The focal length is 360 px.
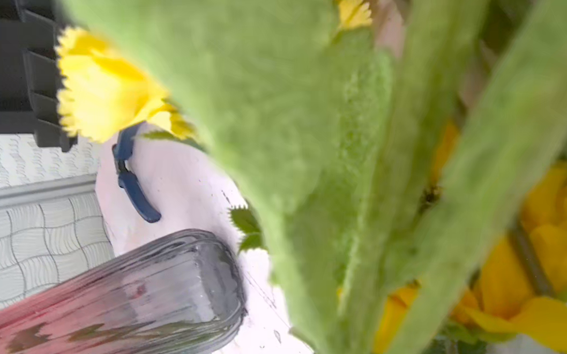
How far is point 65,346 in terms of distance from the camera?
238 millimetres

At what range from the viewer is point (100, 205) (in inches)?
31.26

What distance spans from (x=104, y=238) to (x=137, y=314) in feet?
2.14

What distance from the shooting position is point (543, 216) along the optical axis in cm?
8.4

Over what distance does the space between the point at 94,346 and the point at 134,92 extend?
218mm

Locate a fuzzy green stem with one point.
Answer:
(352, 347)

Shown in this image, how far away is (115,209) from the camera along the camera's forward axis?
2.231 feet

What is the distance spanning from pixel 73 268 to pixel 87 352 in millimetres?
630

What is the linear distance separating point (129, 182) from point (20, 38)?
1.099 feet

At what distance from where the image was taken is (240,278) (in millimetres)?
301

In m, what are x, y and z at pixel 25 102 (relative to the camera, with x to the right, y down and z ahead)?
(-0.156, -0.041, 0.235)

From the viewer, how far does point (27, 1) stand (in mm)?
174

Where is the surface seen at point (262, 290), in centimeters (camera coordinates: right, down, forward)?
(-1.6, 8.3, 27.4)

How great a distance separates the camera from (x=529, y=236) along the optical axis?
0.08 meters

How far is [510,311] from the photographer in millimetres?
81
